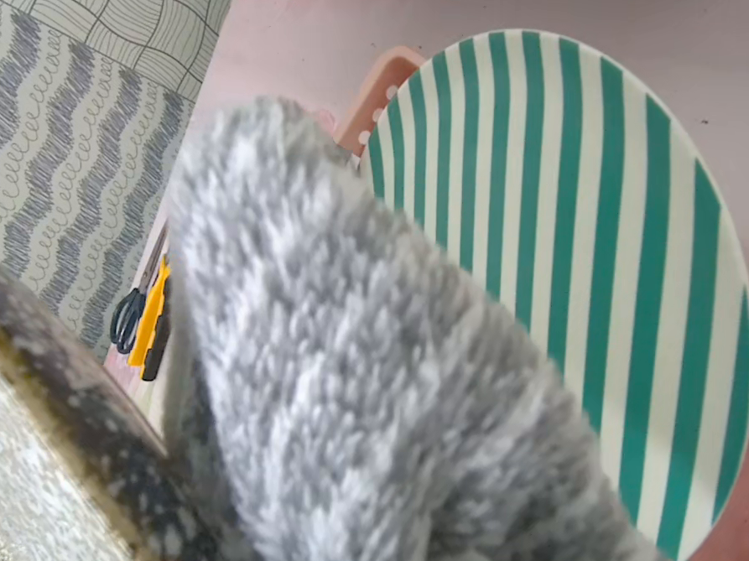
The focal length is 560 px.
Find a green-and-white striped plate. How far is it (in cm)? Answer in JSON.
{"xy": [534, 158], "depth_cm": 24.6}
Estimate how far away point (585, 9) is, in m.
0.338
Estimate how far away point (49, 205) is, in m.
0.657
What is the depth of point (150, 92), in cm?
68.6
